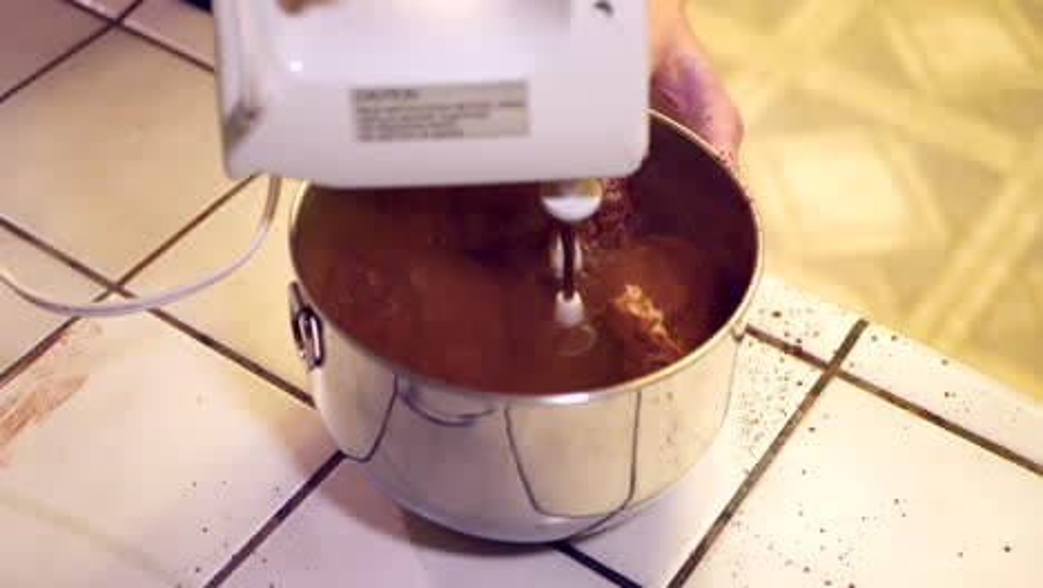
Let's figure out how wide the stainless steel mixing bowl is. Report lengths in inches. Tell me briefly.
Close to 6.9 inches.

Give an estimate of the overall length of the caution label. Report lengths in inches. Tell me briefly.
2.5 inches, roughly.

What's the z-distance of the stainless steel mixing bowl from the camera, in inches? Answer in a sentence.
It's about 28.4 inches away.

